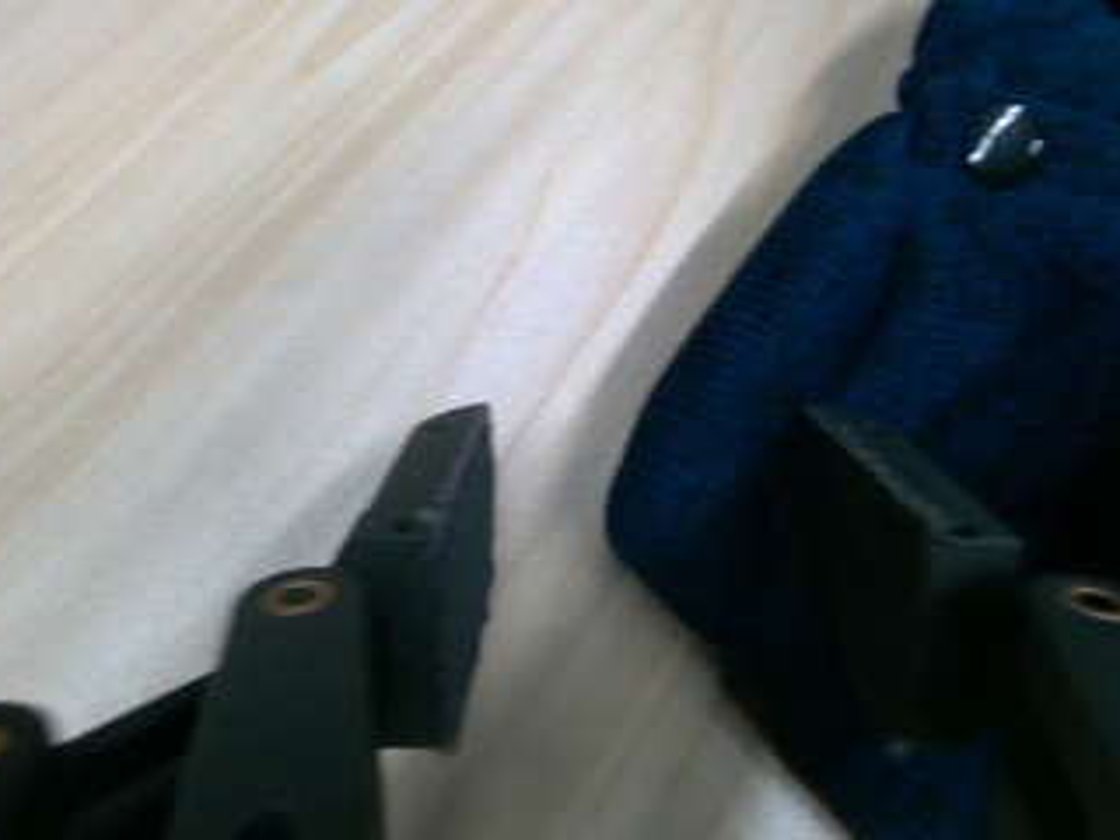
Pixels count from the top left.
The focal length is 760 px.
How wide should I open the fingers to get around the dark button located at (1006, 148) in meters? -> ~0.011 metres
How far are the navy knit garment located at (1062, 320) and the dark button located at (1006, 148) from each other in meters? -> ~0.031 metres
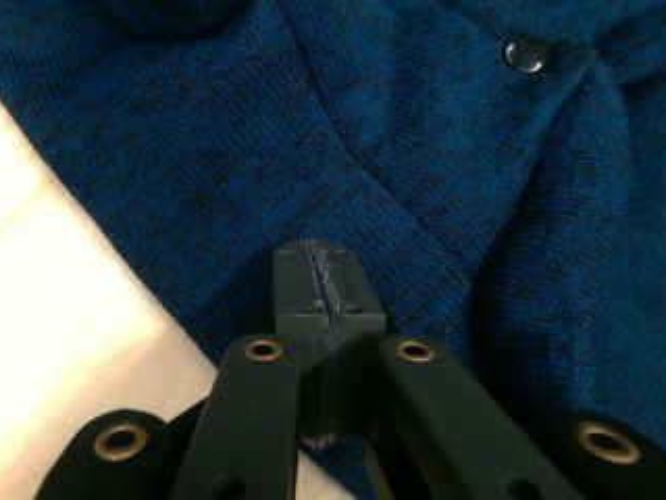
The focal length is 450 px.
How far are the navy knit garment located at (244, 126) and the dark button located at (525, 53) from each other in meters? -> ~0.090 metres
